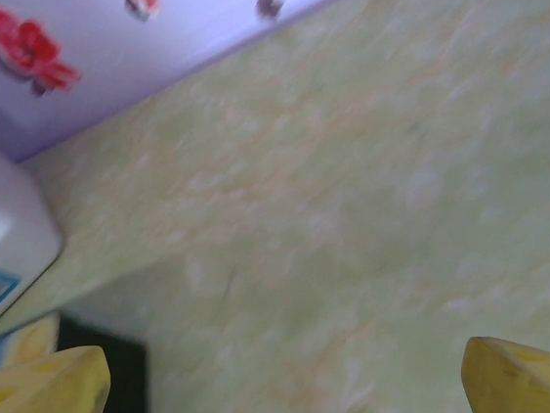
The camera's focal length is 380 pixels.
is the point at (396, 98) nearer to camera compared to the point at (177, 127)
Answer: yes
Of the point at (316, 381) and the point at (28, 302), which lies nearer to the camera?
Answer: the point at (316, 381)
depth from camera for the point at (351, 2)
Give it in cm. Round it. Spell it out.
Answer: forty-three centimetres
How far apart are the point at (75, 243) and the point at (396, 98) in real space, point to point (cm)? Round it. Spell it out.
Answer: thirty-six centimetres
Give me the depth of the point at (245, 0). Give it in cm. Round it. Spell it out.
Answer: forty-five centimetres
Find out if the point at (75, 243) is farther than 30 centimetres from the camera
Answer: yes
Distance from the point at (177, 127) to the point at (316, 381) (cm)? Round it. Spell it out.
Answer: thirty-two centimetres
